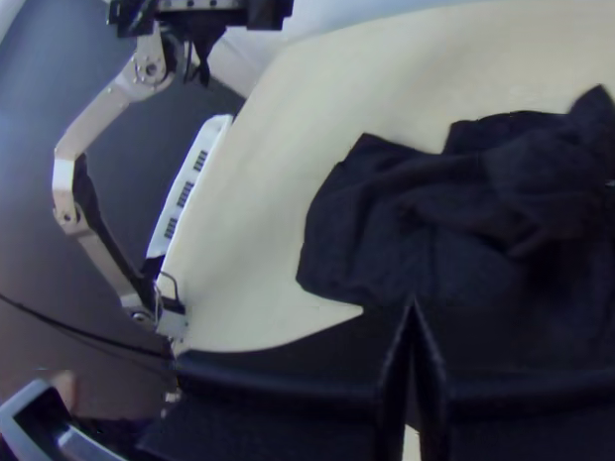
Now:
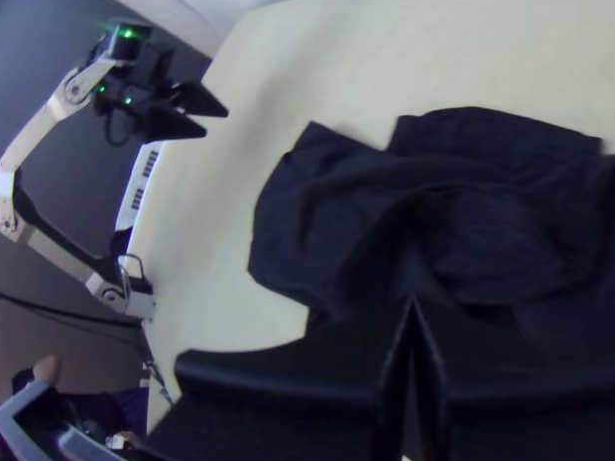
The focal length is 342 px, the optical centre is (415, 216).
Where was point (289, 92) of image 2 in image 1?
[336, 113]
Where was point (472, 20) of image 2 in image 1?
[512, 37]
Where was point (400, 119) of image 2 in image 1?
[453, 125]
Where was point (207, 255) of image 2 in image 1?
[249, 271]
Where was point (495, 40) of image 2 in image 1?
[535, 52]
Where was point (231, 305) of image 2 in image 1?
[273, 318]
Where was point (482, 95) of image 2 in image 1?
[529, 100]
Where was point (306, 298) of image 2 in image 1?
[360, 297]
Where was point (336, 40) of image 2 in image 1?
[382, 64]
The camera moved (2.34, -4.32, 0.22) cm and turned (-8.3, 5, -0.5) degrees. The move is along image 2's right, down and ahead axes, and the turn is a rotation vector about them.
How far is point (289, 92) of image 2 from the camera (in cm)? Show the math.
In image 1: (336, 113)
Lens distortion: too large to triangulate
Depth by eye ~ 42.5 cm
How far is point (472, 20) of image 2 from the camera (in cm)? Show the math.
In image 1: (512, 37)
Lens distortion: too large to triangulate
Depth by eye ~ 30.4 cm
